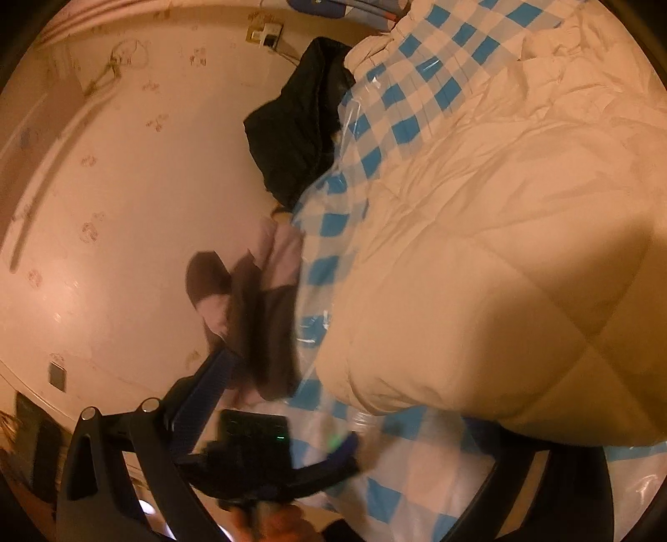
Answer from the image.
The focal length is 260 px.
Guess how far the point at <217, 119> is from the lens. Use metres. Digits only.

0.839

distance from camera to the point at <358, 181> (metres)? Digits only.

0.515

What distance is the point at <221, 97> from the camera at (metres)? Digits only.

0.875

Let me know the depth of the point at <186, 242>. Use metres. Digits only.

0.696

the point at <192, 244> vs the point at <228, 397>, which is further away

point at <192, 244>

